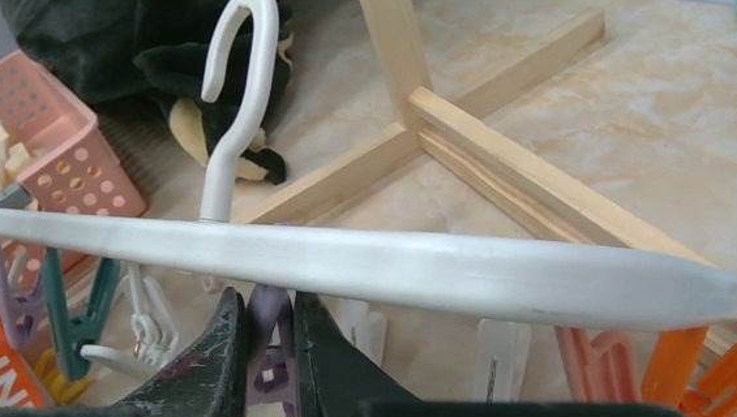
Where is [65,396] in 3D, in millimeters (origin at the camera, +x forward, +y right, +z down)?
(293, -169, 106)

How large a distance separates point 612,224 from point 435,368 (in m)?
0.095

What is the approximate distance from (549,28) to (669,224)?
20.2 centimetres

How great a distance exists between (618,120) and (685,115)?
1.24 inches

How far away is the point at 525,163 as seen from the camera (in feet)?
0.893

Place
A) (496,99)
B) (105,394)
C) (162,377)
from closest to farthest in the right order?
(162,377)
(105,394)
(496,99)

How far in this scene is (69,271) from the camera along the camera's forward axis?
1.266 ft

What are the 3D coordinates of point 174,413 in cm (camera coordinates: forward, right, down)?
(6.8, -2.5, 2.6)

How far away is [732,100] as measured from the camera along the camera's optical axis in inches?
12.70

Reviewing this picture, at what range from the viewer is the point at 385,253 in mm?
95

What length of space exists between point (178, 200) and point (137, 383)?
0.156 m

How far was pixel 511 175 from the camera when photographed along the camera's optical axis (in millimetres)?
281

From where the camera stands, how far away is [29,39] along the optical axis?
43.0 centimetres

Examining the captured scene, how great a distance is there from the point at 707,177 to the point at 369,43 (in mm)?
291

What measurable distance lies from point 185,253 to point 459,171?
0.737 ft

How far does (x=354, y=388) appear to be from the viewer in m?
0.082

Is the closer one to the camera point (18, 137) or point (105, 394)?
point (105, 394)

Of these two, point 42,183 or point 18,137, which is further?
point 18,137

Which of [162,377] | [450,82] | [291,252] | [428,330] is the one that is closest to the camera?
[162,377]

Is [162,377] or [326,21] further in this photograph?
[326,21]

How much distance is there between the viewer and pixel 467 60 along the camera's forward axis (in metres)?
0.427

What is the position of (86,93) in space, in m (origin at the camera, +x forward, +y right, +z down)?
(0.407, -0.214, -0.088)

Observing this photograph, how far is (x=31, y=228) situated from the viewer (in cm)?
18.6
